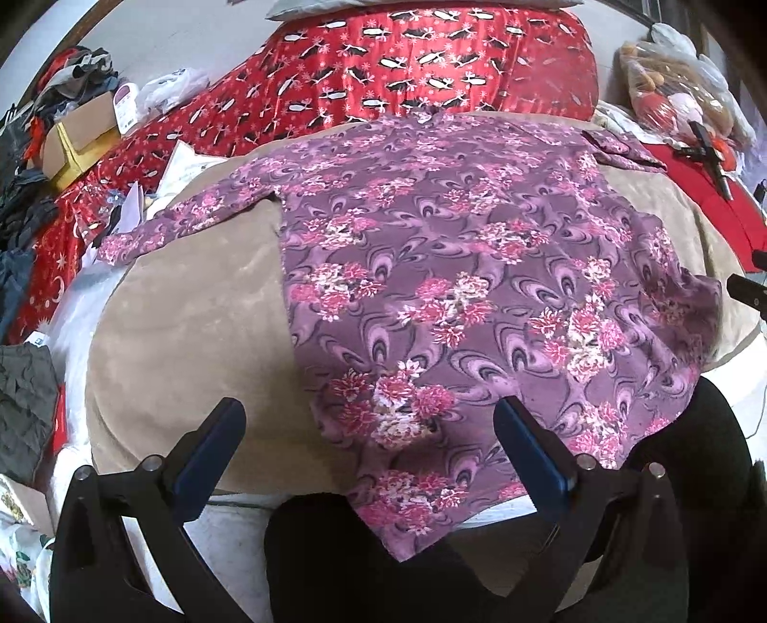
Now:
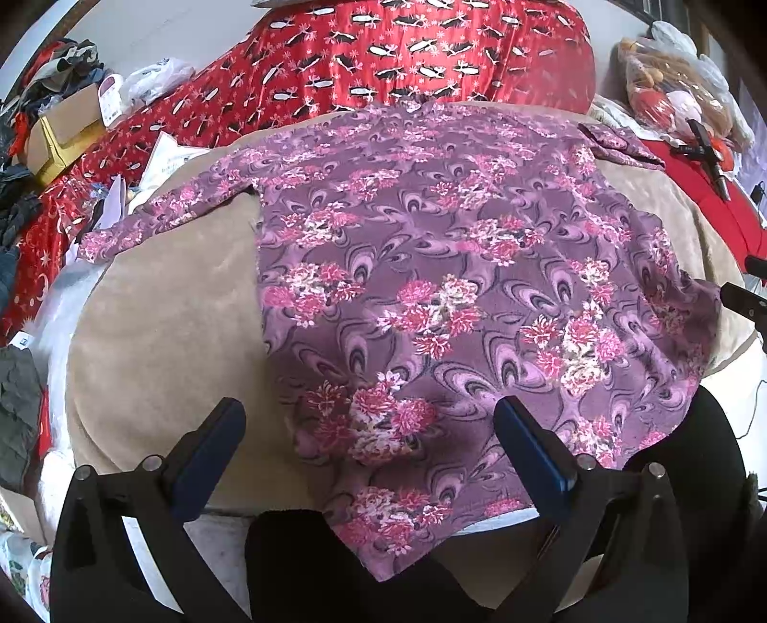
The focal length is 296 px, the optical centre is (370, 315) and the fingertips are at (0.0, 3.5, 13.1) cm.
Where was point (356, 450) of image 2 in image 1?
[378, 433]
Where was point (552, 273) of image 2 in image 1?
[557, 270]
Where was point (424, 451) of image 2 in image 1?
[442, 433]
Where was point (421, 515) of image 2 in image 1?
[439, 499]
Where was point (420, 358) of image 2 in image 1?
[438, 347]
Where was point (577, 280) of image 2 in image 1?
[580, 276]
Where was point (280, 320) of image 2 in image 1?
[307, 315]
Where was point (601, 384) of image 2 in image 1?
[605, 371]
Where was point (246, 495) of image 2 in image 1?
[269, 481]
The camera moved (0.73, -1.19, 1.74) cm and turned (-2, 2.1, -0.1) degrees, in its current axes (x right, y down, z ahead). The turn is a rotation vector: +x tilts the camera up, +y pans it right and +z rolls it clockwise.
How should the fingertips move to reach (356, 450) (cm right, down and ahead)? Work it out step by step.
Match in image 1: (378, 433)
Lens distortion: too large to triangulate
Depth ≈ 17.0 cm
Right of the camera ≈ -0.9 cm
Down from the camera ≈ 8.4 cm
Offset = (right, down, depth) − fingertips = (-0.9, 8.4, 17.0) − (0.0, 3.5, 13.1) = (-0.9, 4.9, 3.9) cm
Between the fingers? no
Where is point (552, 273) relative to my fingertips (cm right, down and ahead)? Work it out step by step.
Match in image 1: (557, 270)
Lens distortion: too large to triangulate
Depth ≈ 18.3 cm
Right of the camera ≈ 13.2 cm
Down from the camera ≈ -3.0 cm
Offset = (right, down, depth) − fingertips = (13.2, -3.0, 18.3) − (0.0, 3.5, 13.1) = (13.2, -6.5, 5.2) cm
Between the fingers? no
